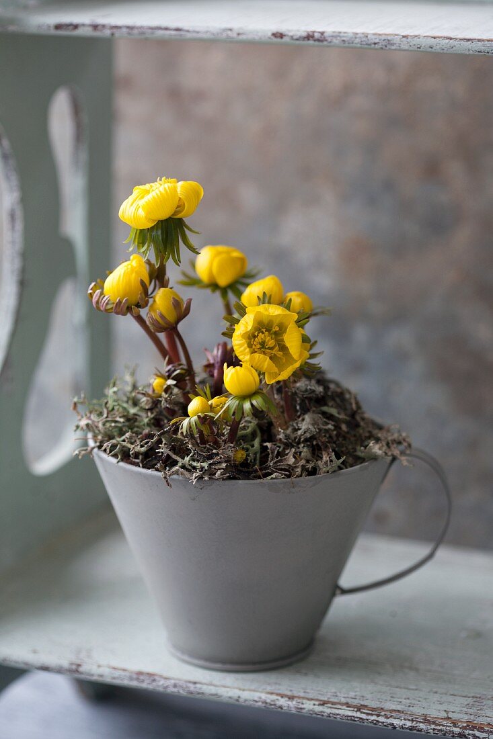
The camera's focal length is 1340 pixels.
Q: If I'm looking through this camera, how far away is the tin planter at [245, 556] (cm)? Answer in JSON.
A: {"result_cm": 44.2}
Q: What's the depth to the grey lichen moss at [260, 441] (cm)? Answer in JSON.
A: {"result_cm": 45.2}
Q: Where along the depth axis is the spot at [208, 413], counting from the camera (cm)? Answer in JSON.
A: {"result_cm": 42.6}
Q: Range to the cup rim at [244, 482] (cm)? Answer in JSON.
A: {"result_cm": 42.8}
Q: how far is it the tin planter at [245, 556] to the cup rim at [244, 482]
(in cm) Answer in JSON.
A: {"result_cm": 2.9}
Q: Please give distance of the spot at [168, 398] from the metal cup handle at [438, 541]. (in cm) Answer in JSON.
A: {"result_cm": 11.5}
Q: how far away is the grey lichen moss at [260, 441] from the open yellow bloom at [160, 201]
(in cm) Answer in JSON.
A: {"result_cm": 9.1}
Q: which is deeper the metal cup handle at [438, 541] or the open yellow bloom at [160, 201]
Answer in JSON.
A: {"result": "metal cup handle"}
